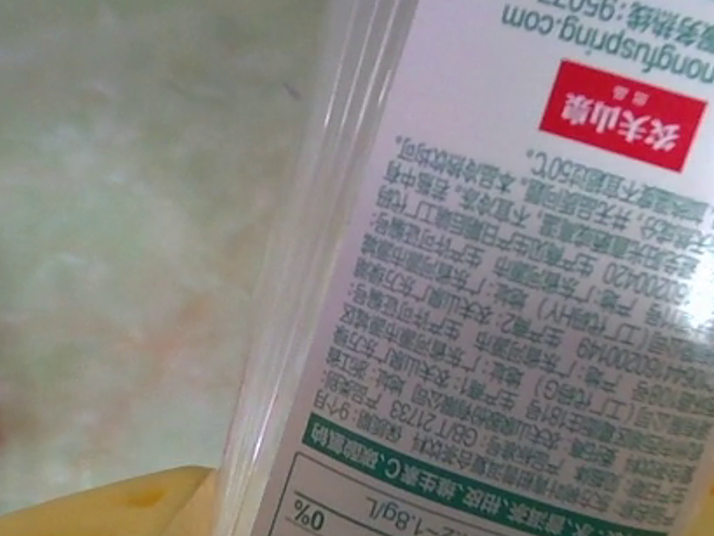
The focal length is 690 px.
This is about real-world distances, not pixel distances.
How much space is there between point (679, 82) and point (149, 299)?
0.694 ft

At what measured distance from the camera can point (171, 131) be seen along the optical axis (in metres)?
0.233

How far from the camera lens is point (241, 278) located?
0.771 ft

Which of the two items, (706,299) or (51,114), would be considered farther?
(51,114)

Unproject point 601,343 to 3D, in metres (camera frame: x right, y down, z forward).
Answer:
(0.021, 0.006, 0.057)

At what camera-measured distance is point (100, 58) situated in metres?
0.234

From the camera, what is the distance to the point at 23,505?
9.85 inches

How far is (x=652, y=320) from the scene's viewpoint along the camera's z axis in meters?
0.056

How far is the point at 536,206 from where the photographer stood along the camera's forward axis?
0.183 feet

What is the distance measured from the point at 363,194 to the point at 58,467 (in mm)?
227

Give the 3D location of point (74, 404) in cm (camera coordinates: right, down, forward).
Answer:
(-9.7, 4.7, 24.5)

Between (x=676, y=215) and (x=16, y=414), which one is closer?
(x=676, y=215)

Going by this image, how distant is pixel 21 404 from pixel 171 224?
0.083 meters

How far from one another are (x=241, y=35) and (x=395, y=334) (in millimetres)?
192

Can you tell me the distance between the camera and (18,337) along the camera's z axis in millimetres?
245

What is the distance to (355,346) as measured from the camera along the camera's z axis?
6.2 cm
